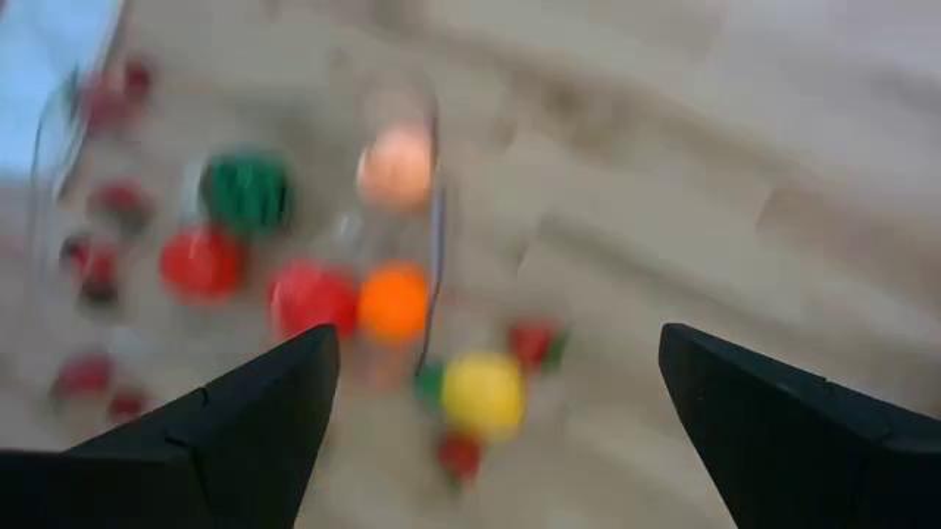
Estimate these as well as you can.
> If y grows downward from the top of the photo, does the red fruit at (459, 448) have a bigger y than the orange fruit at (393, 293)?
yes
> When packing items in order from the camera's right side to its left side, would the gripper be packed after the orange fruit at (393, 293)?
no
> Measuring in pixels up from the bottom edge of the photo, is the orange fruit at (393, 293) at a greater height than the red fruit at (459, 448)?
yes
